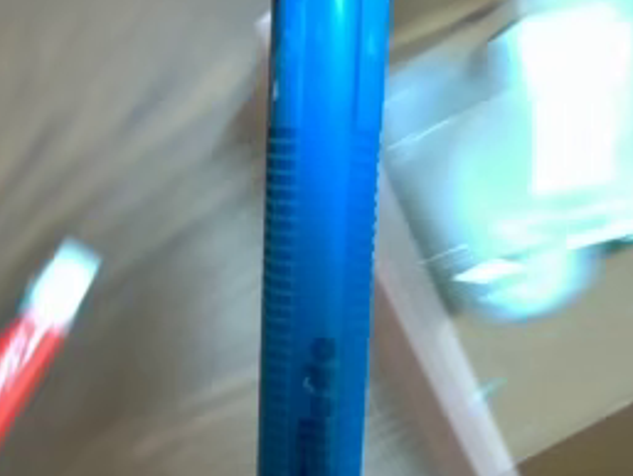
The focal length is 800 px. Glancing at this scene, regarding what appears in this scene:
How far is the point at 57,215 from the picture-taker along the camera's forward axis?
12.18 inches

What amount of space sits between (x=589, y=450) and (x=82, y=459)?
200 millimetres

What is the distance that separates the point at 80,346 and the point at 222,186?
0.08m

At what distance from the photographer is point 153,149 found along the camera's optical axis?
317 mm

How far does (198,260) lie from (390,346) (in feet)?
0.28

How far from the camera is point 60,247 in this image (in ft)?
1.01

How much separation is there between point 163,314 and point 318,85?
249mm

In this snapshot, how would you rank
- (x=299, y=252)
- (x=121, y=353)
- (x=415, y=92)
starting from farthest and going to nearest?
(x=415, y=92) > (x=121, y=353) > (x=299, y=252)

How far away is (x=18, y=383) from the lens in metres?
0.29

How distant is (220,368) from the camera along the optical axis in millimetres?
313

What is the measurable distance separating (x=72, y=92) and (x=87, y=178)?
0.03m

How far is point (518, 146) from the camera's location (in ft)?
1.04

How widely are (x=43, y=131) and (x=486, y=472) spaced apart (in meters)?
0.21

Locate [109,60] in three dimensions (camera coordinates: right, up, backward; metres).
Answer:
(-0.081, 0.069, -0.317)

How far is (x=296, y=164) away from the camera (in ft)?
0.24

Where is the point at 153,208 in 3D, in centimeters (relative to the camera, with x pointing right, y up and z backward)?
(-6.4, 1.1, -31.5)

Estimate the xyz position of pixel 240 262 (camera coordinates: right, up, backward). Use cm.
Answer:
(-3.0, -1.0, -31.8)

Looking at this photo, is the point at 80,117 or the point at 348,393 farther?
the point at 80,117

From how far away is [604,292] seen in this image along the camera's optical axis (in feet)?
1.10

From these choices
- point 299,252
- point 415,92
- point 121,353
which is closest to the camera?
point 299,252

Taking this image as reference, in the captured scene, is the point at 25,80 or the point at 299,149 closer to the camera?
the point at 299,149

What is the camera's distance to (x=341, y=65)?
0.07 m

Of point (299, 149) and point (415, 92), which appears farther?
point (415, 92)
